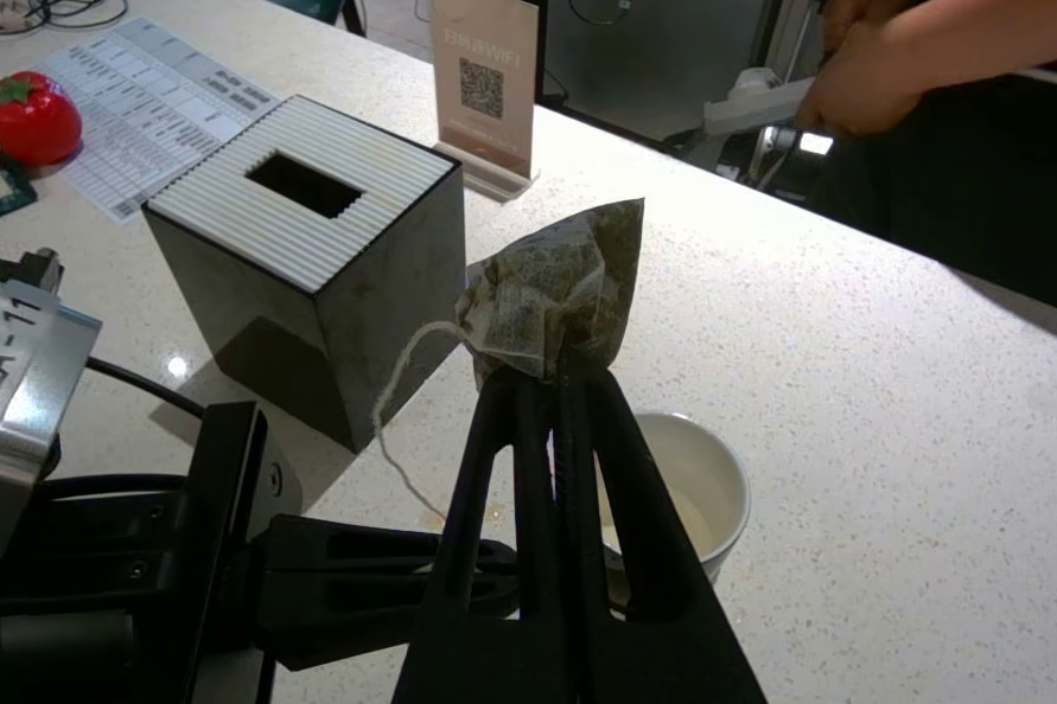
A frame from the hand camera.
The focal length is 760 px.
Seen from the wrist camera, is moving the cup toward the black cube tissue box at (306, 228) a move to the right or to the left?
left
Does the black cube tissue box at (306, 228) measure less than 0.2 m in width?
Yes
is the cup down or up from the black cube tissue box at (306, 228) in the frame
down
